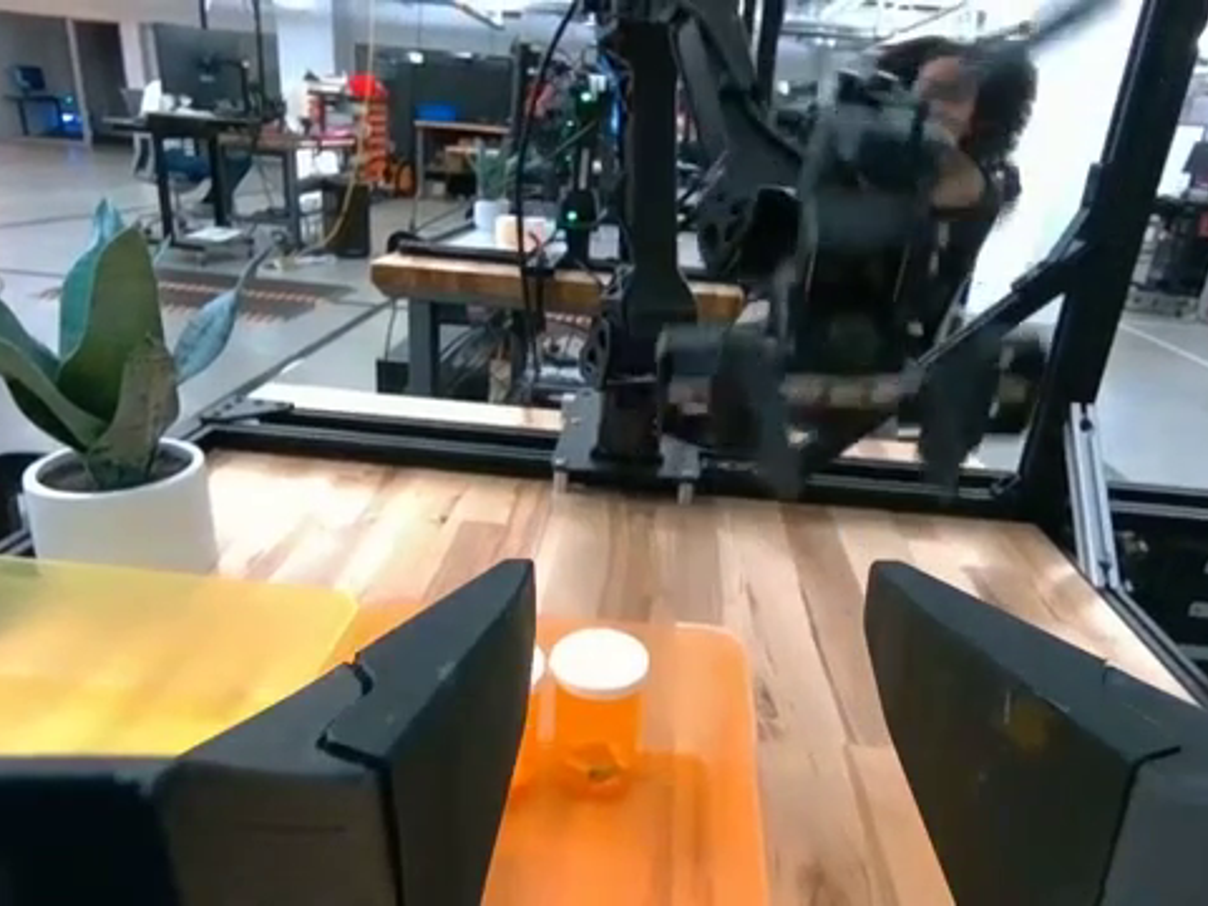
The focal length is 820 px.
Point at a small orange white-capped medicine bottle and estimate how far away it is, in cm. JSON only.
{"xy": [600, 658], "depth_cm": 37.9}
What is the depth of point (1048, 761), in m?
0.07
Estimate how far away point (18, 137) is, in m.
5.06
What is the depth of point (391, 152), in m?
4.83
